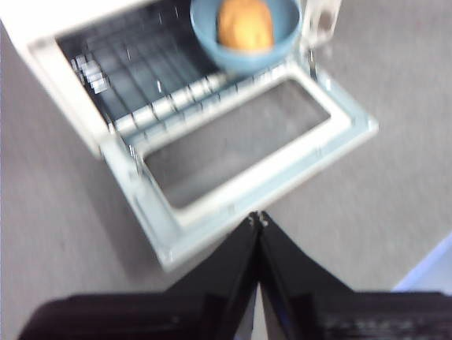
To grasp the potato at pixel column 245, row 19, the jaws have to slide left.
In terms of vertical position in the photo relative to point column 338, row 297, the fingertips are further up.
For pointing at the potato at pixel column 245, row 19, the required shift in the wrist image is up.
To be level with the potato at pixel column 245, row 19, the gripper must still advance 321 mm.
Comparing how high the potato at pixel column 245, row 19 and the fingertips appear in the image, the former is higher.
